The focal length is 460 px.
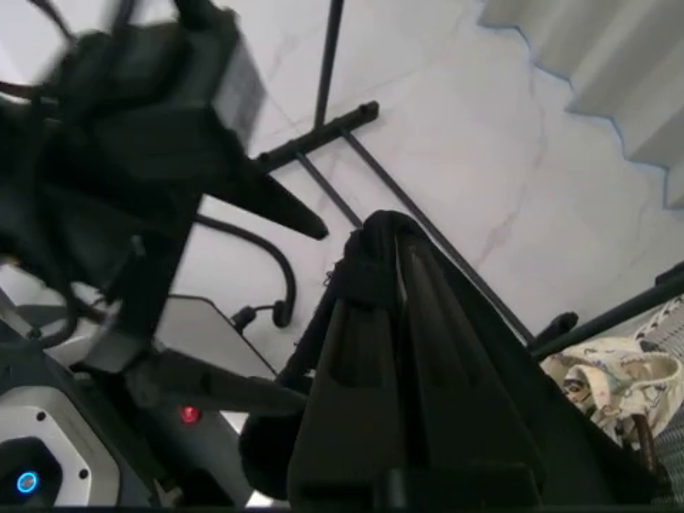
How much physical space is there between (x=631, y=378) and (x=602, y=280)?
769mm

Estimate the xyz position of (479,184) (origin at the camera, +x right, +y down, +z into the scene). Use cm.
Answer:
(36.1, -18.9, 120.3)

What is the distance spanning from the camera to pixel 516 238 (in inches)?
45.32

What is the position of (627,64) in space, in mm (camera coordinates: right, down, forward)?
(757, -508, 1200)

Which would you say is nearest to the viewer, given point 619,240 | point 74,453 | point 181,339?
point 74,453

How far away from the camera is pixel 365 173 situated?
1.159 m

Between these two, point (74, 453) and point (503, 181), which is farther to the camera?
point (503, 181)

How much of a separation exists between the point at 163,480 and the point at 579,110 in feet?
4.691

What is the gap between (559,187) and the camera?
124.3 centimetres

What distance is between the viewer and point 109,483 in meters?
0.371

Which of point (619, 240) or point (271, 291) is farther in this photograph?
point (619, 240)

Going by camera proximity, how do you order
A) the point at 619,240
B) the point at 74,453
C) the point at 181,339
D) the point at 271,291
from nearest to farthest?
1. the point at 74,453
2. the point at 181,339
3. the point at 271,291
4. the point at 619,240

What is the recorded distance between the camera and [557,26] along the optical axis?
1.301 meters

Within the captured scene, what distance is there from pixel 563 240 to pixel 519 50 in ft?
2.187

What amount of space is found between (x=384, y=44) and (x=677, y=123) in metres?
0.816

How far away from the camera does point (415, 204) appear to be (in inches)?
44.83

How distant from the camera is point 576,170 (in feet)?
4.187

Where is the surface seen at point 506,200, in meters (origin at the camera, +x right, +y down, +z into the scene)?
(0.430, -0.147, 1.197)

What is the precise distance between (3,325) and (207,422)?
12.25 inches

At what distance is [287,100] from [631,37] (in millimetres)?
891

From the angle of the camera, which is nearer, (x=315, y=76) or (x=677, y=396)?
(x=677, y=396)

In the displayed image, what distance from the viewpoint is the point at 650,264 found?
1.178m

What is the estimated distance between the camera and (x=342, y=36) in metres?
1.347
